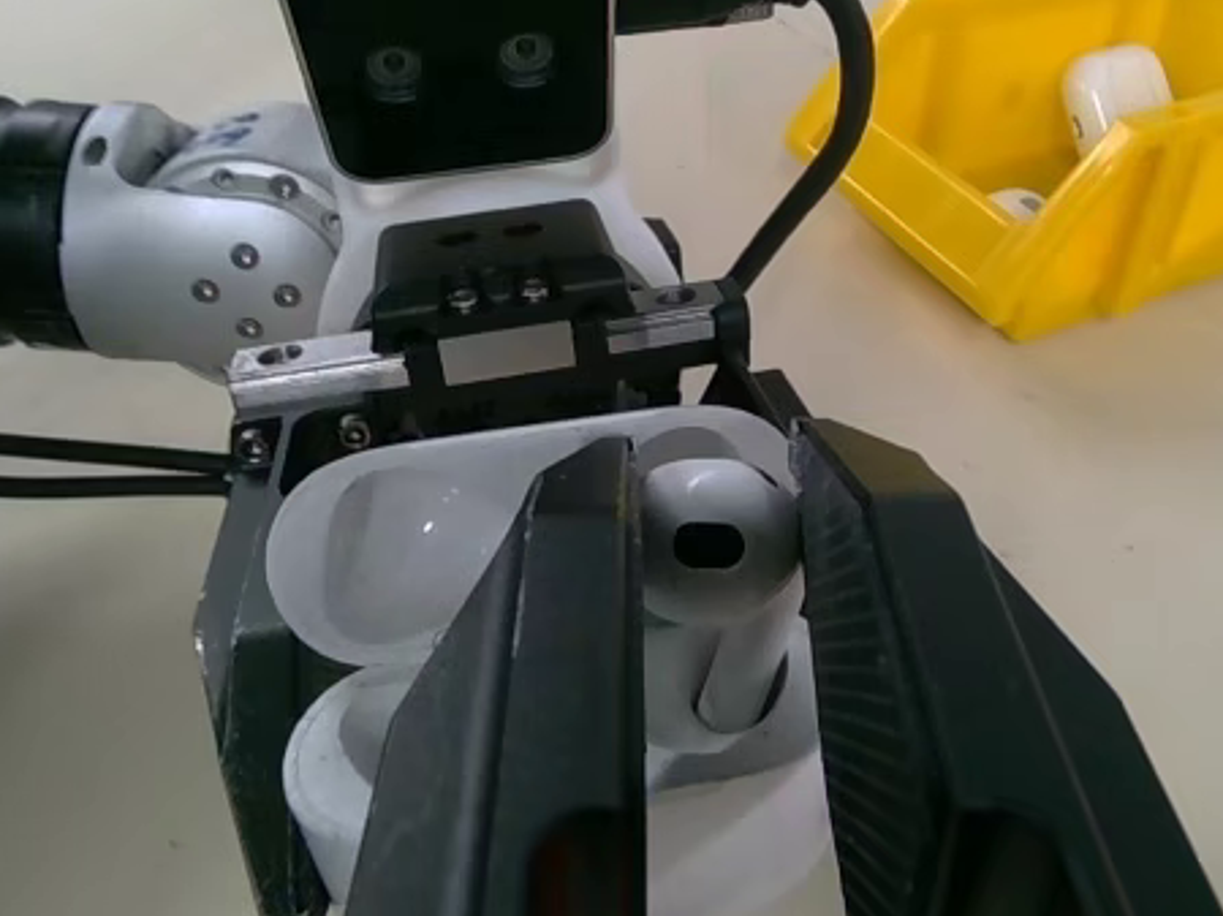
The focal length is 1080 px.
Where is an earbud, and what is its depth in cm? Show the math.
Location: (727, 593)
Opposite edges: (721, 460), (721, 621)
Apparent size = 621 - 460 = 161 px
Physical size ≈ 1.4 cm
Distance from the camera = focal length × physical size / apparent size = 1080 × 1.4 / 161 = 9.4 cm
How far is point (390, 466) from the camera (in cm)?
11.1
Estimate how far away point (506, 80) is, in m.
0.150
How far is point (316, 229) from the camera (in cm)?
22.7
